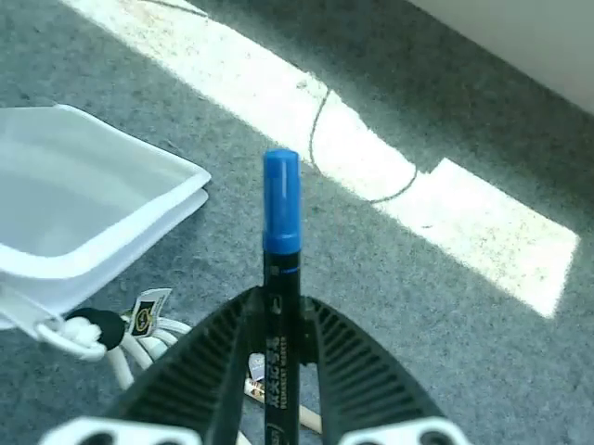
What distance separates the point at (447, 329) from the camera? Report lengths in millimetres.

approx. 333 mm

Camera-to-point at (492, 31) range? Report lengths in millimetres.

approx. 373 mm

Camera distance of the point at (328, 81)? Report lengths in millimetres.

approx. 358 mm

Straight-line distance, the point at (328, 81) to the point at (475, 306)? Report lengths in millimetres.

approx. 224 mm

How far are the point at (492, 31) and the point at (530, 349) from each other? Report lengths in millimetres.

approx. 275 mm

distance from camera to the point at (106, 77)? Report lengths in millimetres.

approx. 328 mm

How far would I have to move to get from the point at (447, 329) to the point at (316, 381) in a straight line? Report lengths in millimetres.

approx. 113 mm

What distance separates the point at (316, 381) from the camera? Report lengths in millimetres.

approx. 305 mm

